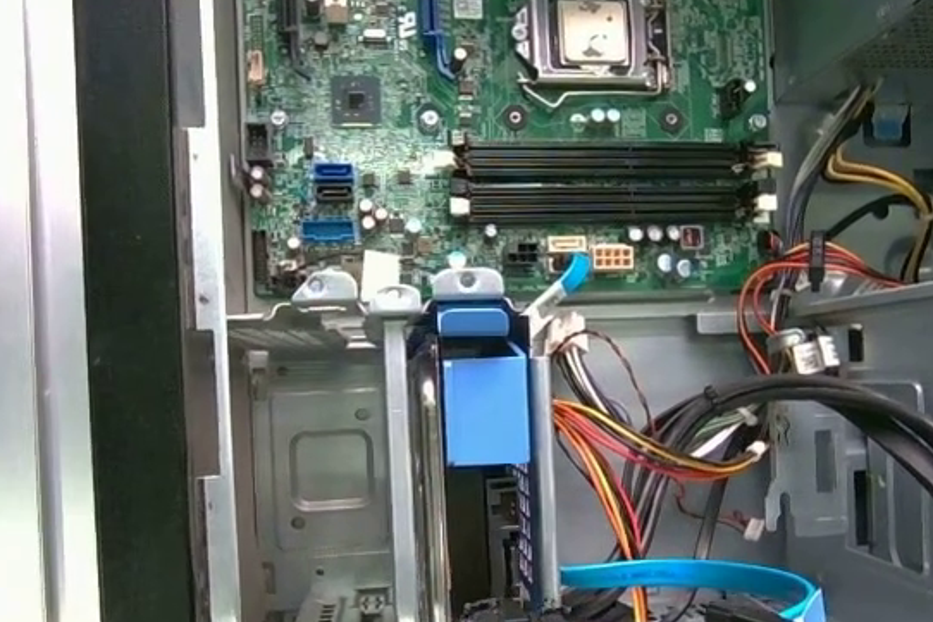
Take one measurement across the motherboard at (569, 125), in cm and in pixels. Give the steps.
Physical size ≈ 24.6 cm
Edges: (245, 125), (766, 125)
Apparent size = 766 − 245 = 521 px
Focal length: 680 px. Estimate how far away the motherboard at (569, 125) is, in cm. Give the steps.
Depth = focal length × physical size / apparent size = 680 × 24.6 / 521 = 32.1 cm
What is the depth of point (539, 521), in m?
0.175
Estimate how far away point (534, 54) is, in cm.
31.2
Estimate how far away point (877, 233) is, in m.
0.350
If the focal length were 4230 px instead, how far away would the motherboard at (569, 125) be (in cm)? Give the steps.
Depth = focal length × physical size / apparent size = 4230 × 24.6 / 521 = 199.7 cm
